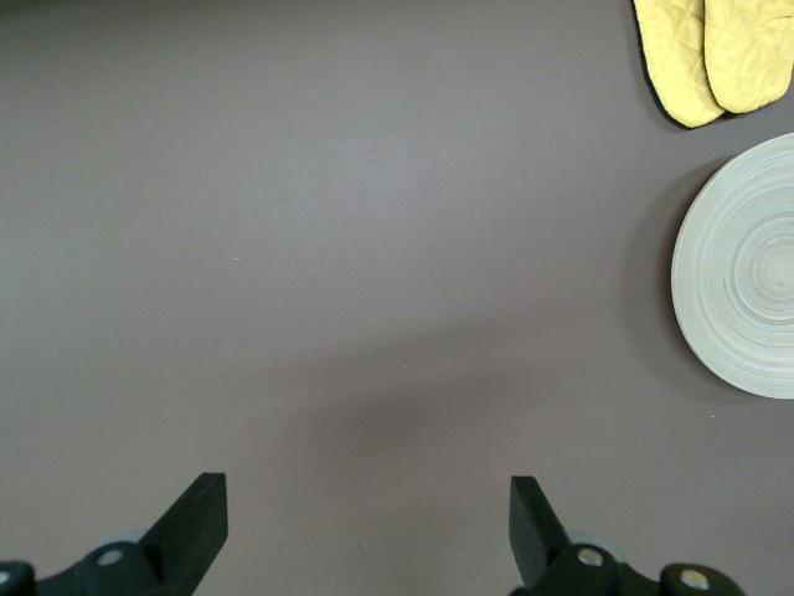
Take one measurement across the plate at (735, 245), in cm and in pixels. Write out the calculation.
Real span ≈ 25.9 cm
Opposite edges: (732, 159), (732, 384)
Span in pixels = 384 − 159 = 225 px
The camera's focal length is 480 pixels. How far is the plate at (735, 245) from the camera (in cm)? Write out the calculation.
Distance from the camera = focal length × real span ÷ span in pixels = 480 × 25.9 ÷ 225 = 55.3 cm
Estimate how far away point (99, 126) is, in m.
0.53
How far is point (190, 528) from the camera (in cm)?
12.5
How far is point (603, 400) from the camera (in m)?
0.58
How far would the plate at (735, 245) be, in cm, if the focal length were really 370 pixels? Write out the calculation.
Distance from the camera = focal length × real span ÷ span in pixels = 370 × 25.9 ÷ 225 = 42.6 cm
